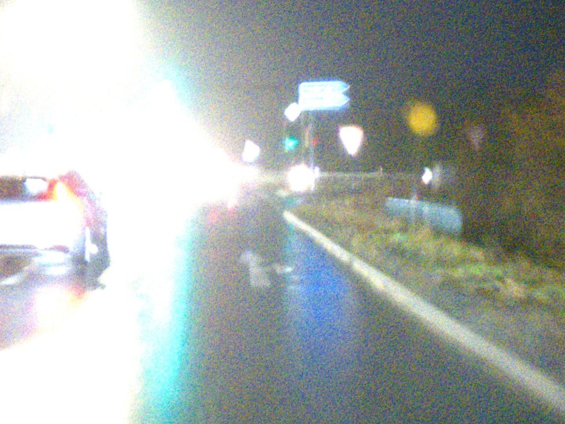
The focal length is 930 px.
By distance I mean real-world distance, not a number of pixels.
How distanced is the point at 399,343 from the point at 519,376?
1.42m

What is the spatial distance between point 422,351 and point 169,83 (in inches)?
1675

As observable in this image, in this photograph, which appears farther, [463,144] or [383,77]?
[383,77]

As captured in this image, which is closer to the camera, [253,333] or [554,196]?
[253,333]

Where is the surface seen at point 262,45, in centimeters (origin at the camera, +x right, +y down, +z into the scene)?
(-104, -832, 4835)

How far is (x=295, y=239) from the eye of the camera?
50.7 m

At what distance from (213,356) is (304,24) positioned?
41.9 metres

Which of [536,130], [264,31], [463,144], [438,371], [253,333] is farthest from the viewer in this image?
[264,31]

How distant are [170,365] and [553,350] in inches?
115

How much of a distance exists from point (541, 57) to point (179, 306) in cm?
3237

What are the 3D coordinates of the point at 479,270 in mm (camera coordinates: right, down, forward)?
(2491, 696, 11899)

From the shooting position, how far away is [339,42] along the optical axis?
48249 millimetres

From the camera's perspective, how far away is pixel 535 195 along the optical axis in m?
15.5

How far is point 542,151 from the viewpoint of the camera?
15117mm

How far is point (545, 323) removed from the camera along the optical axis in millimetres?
7893

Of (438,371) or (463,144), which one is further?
(463,144)

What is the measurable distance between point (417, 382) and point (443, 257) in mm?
6437

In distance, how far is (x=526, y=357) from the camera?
23.4ft

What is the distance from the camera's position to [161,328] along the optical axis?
8.92m

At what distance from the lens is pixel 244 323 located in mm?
9019

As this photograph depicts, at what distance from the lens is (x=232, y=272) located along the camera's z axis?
13495 millimetres

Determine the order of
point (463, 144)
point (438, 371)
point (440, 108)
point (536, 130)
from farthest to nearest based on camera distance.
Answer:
1. point (463, 144)
2. point (440, 108)
3. point (536, 130)
4. point (438, 371)

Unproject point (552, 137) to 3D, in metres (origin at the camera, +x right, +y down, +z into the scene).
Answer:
(4.20, -1.12, 14.60)
